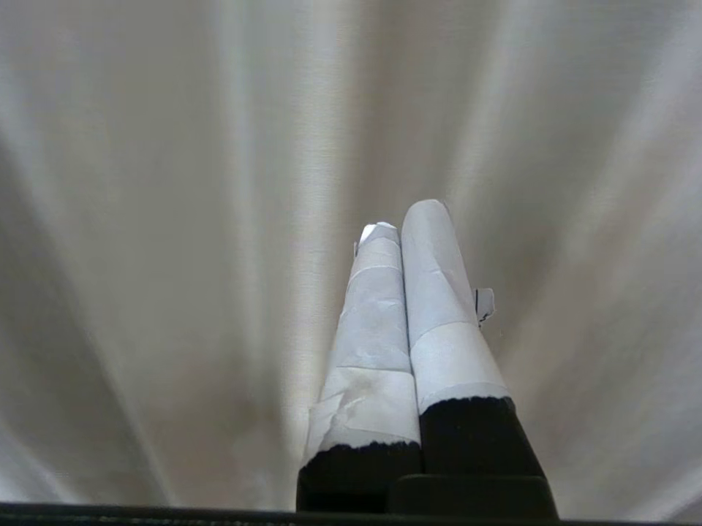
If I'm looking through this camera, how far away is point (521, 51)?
Looks like 0.224 m.
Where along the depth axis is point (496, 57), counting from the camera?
Depth: 0.227 m.
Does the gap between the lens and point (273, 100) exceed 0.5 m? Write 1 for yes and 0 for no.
0
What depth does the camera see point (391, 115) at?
Its depth is about 0.249 m.
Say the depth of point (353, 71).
Roughly 0.234 m.
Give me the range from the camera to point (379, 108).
Depth: 0.247 m.
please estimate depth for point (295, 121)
Its depth is about 0.253 m.
